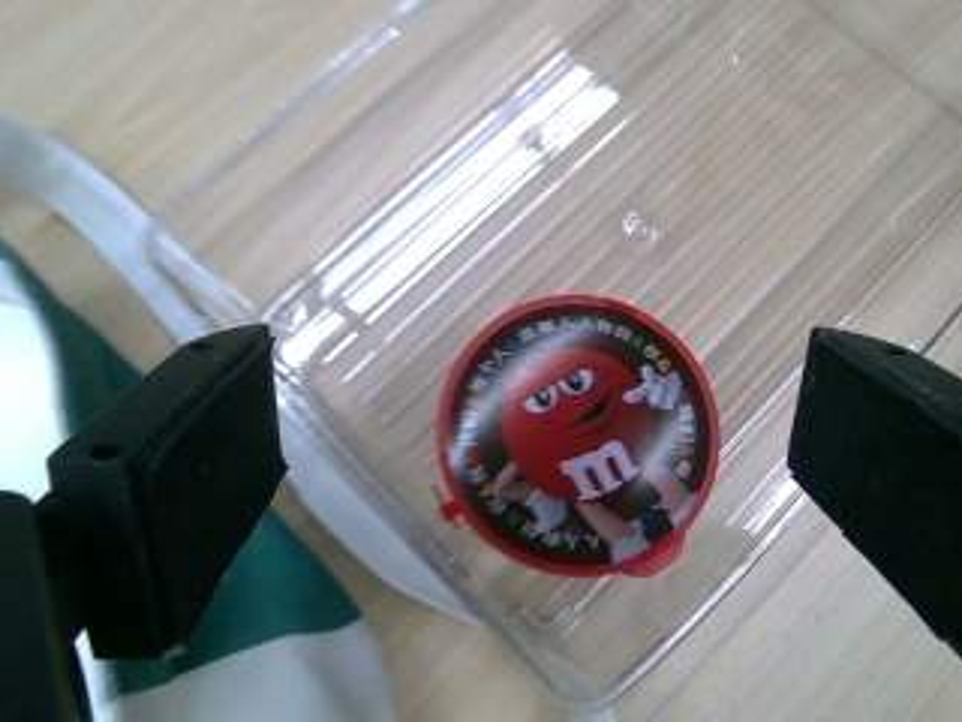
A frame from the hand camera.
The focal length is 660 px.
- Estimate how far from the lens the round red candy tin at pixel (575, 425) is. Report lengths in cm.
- 14.3 centimetres
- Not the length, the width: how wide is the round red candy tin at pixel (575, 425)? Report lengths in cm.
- 6.1 centimetres
